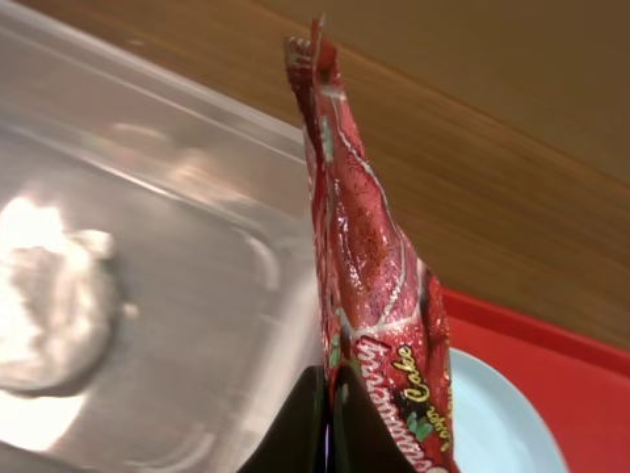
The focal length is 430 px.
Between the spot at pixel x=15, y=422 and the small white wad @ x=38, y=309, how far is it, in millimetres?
58 millimetres
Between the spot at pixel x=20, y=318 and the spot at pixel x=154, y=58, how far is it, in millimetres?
218 millimetres
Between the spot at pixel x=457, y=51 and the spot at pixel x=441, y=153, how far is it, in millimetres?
84 millimetres
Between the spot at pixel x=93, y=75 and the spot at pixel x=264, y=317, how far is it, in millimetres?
197 millimetres
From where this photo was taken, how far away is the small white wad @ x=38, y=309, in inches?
9.5 inches
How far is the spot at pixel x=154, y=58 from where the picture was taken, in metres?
0.345 metres
